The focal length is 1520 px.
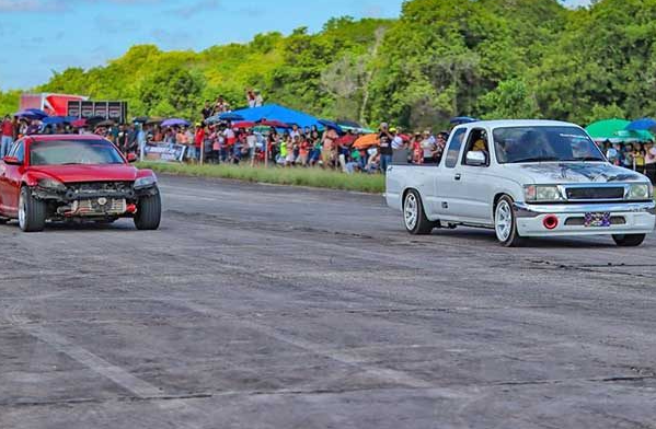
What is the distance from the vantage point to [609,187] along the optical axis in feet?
62.9

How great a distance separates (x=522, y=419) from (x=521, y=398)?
575mm

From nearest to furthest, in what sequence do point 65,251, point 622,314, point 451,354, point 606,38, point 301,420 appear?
point 301,420
point 451,354
point 622,314
point 65,251
point 606,38

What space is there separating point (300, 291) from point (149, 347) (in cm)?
370

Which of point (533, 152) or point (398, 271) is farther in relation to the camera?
point (533, 152)

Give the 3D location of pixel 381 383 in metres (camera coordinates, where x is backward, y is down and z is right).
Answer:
(-8.34, 0.93, 0.29)

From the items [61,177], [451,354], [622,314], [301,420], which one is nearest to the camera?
[301,420]

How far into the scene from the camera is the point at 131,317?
1146 centimetres

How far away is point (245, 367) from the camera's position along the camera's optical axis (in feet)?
29.5

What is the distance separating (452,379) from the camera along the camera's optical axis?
8484mm

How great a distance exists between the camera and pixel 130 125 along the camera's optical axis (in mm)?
69375

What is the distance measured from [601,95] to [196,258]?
6010 centimetres

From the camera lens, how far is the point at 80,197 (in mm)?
21308

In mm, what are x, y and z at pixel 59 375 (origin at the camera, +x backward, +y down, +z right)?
(-8661, 921, -1529)

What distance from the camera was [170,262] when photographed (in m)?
16.5

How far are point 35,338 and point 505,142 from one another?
11.0 m

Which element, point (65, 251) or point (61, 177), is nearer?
point (65, 251)

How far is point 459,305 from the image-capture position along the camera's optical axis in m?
12.3

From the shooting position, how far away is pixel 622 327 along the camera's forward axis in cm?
1084

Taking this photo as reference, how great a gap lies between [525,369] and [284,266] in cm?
739

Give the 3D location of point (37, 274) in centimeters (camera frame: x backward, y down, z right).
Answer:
(-1512, 59, -289)

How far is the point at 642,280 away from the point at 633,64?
6199 centimetres

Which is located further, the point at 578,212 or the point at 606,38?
the point at 606,38
